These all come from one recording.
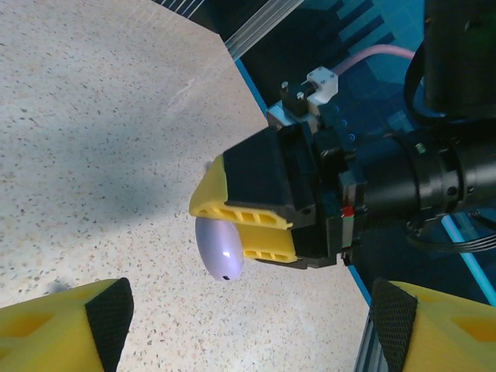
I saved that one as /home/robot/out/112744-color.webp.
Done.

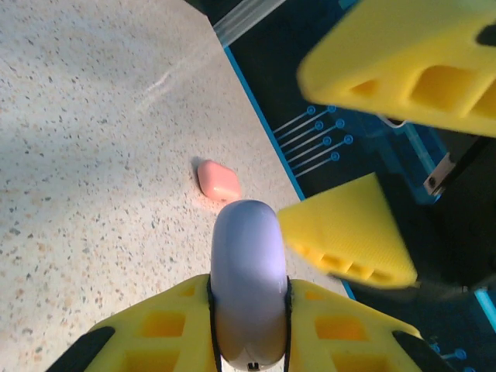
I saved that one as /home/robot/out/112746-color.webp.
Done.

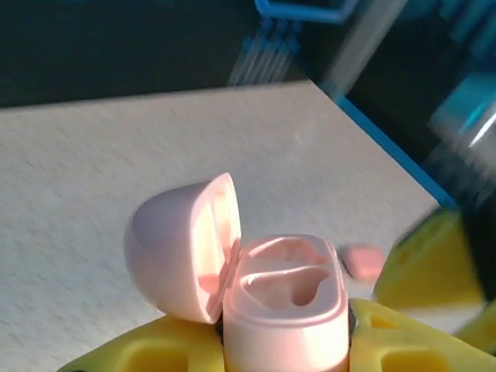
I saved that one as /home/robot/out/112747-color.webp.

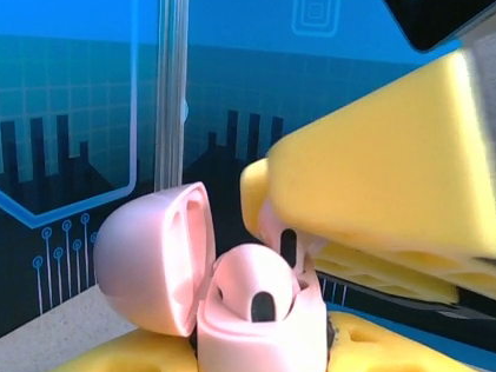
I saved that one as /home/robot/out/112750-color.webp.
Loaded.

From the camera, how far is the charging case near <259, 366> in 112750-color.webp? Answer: 6.4 centimetres.
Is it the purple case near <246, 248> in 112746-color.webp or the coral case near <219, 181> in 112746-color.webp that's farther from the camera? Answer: The coral case.
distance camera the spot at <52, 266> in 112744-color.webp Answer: 21.3 centimetres.
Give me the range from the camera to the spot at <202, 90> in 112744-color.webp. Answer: 51.2 centimetres.
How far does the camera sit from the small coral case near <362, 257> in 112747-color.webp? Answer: 54.4 centimetres.
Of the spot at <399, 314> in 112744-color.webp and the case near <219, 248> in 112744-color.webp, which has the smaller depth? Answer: The spot at <399, 314> in 112744-color.webp.
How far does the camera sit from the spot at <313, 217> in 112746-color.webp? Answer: 14.0 centimetres.
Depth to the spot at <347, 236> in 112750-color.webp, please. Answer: 7.8 centimetres.
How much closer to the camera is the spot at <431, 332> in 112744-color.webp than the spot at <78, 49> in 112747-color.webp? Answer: 45.1 centimetres.
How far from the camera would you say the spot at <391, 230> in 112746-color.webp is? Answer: 13.8 centimetres.
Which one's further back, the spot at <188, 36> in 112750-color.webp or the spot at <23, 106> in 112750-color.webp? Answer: The spot at <188, 36> in 112750-color.webp.
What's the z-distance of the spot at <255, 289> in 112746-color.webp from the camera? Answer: 7.2 centimetres.
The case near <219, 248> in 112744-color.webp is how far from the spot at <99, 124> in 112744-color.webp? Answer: 21.2 centimetres.
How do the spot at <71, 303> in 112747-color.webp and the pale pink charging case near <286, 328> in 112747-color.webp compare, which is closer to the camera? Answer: The pale pink charging case near <286, 328> in 112747-color.webp.
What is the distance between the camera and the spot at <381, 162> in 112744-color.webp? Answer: 17.2 centimetres.
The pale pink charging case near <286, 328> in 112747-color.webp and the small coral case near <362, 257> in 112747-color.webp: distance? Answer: 50.2 centimetres.
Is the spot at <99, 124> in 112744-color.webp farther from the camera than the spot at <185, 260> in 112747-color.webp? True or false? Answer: True.
